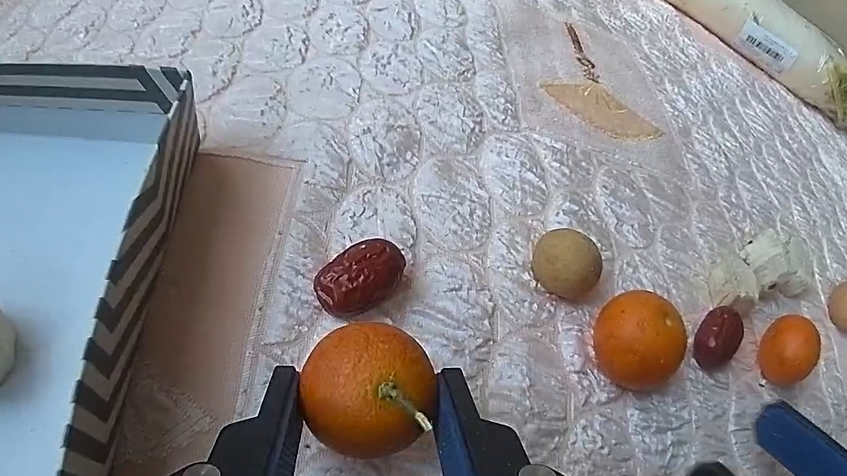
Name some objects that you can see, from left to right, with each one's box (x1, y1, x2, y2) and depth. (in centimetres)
red date: [313, 238, 406, 318]; 14.8 cm
red date: [693, 307, 745, 370]; 15.8 cm
white garlic: [707, 257, 759, 313]; 17.5 cm

